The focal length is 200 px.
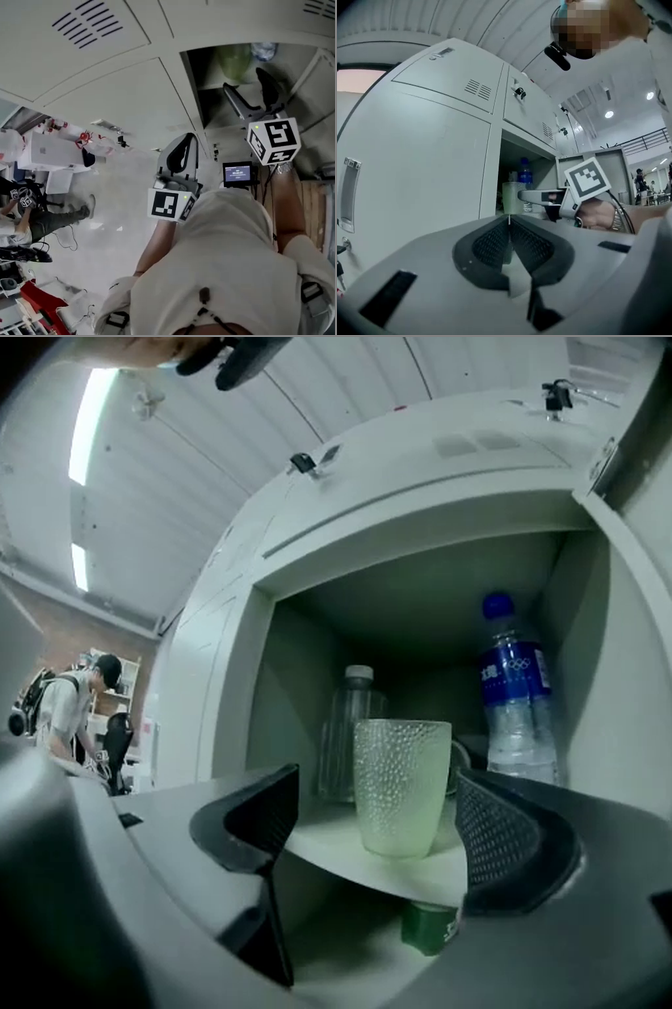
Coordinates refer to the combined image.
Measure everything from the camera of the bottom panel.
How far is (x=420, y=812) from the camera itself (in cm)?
10.3

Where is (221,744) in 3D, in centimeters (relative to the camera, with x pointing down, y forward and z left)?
(5.4, 14.0, 8.8)

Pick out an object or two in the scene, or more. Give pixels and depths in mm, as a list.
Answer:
- locker shelf (333,848): 118 mm

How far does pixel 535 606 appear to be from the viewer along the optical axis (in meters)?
0.146

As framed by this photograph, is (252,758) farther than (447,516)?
Yes

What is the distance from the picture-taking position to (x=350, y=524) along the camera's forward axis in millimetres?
118

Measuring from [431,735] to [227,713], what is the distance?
0.147m

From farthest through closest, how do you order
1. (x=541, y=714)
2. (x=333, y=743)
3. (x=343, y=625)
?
1. (x=343, y=625)
2. (x=333, y=743)
3. (x=541, y=714)

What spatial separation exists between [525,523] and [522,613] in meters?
0.143

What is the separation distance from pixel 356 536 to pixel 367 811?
0.183m

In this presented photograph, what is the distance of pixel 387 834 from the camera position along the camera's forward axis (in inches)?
4.13

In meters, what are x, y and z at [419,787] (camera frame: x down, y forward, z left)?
(0.072, 0.105, -0.049)

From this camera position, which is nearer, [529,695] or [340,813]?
[529,695]

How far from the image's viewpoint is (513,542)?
0.343ft

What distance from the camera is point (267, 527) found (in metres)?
0.214

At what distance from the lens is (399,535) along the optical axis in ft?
0.348

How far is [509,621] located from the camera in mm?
146

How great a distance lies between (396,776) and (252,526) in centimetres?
37.7
